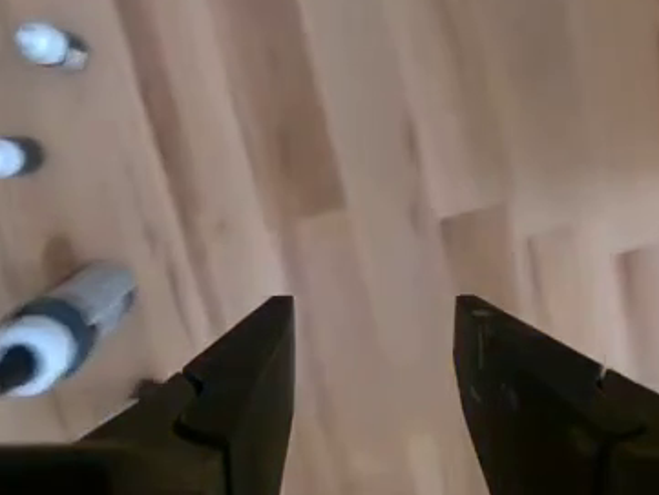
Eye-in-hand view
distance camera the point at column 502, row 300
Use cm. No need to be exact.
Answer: The point at column 502, row 300 is at a depth of 33 centimetres.
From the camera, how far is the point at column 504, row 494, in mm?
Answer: From where the picture was taken, the point at column 504, row 494 is about 85 millimetres away.
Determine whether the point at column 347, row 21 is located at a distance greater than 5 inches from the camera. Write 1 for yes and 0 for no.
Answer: 1
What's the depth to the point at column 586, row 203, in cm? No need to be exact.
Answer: Along the camera's viewing axis, the point at column 586, row 203 is 32 centimetres out.
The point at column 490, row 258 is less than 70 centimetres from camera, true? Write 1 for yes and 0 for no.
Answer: 1
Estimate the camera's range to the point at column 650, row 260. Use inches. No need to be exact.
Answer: The z-distance from the camera to the point at column 650, row 260 is 13 inches.
